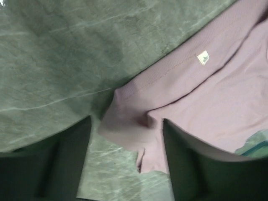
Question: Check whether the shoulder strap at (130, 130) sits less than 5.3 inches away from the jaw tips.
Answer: Yes

